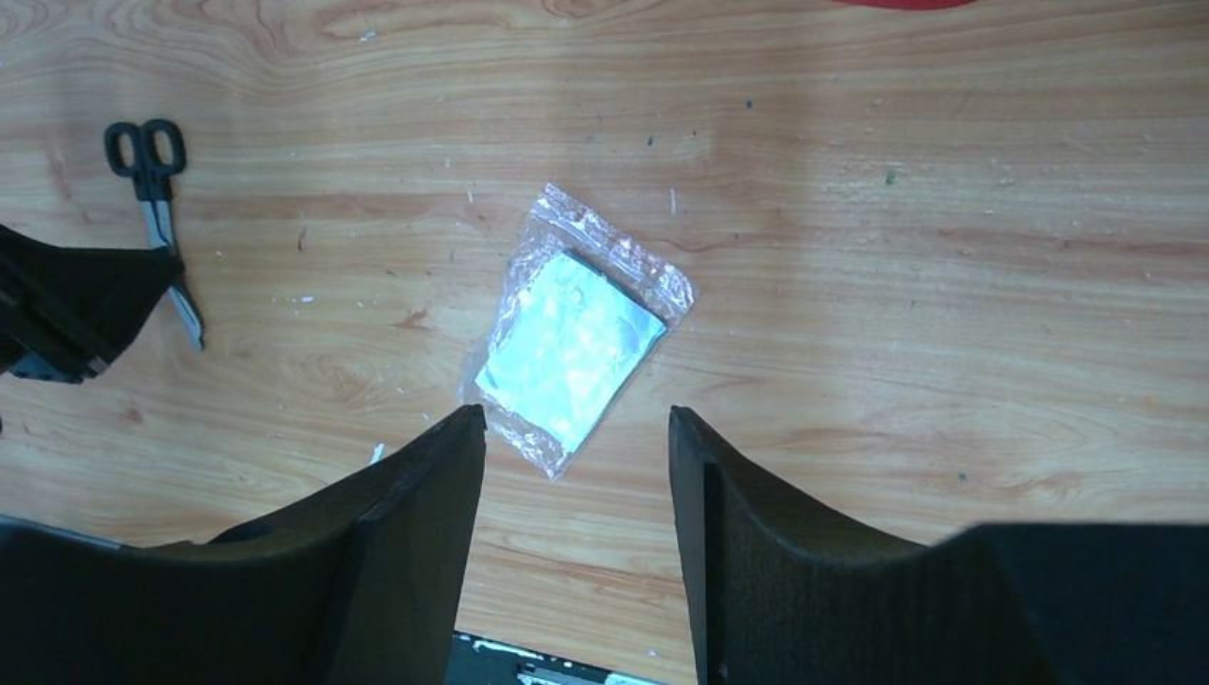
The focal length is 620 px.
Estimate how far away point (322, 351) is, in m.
0.371
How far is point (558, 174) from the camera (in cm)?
29.7
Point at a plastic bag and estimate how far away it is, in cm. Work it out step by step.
Pixel: (598, 298)
Opposite edges: (501, 295), (625, 381)
Apparent span = √((625 - 501)² + (381 - 295)²) = 151 px
True span ≈ 7.7 cm
Depth = focal length · true span / apparent span = 620 · 7.7 / 151 = 31.6 cm
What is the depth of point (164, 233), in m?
0.386
